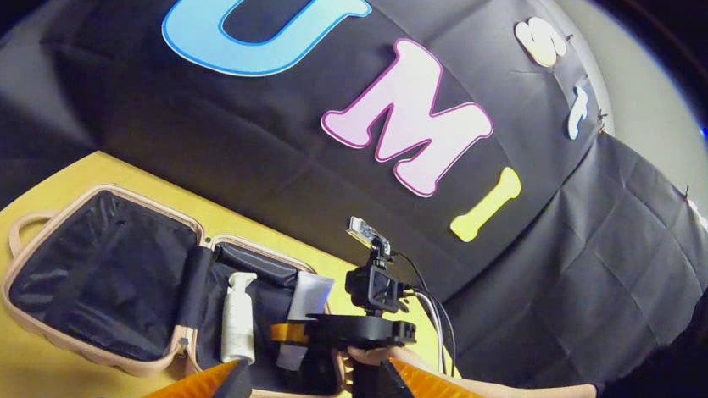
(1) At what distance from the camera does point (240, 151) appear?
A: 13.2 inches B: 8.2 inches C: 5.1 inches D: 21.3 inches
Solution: D
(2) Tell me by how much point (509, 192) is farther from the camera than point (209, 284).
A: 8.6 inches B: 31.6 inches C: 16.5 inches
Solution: C
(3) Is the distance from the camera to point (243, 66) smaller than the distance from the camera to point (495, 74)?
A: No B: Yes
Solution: B
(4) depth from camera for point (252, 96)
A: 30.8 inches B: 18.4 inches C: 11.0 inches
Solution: B
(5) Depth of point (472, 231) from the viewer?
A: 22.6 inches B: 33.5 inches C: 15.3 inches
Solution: B
